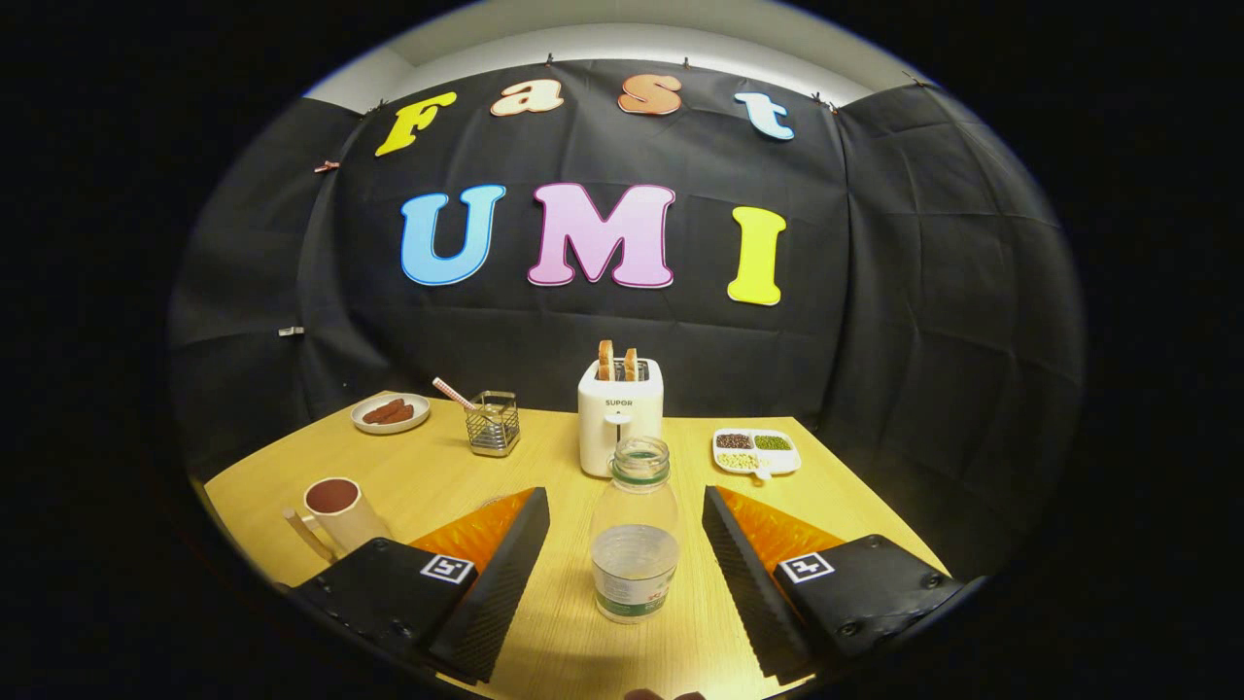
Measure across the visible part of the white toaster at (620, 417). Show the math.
Physical size ~ 11.6 cm
Opposite edges: (578, 417), (662, 417)
Size in the image = 662 - 578 = 84 px
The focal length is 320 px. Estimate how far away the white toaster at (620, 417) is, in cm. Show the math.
Distance from the camera = focal length * physical size / size in the image = 320 * 11.6 / 84 = 44.2 cm
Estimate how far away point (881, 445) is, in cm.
70.6
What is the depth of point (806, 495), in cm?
38.0
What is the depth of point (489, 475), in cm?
42.0
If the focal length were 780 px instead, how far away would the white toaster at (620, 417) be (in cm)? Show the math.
Distance from the camera = focal length * physical size / size in the image = 780 * 11.6 / 84 = 107.7 cm
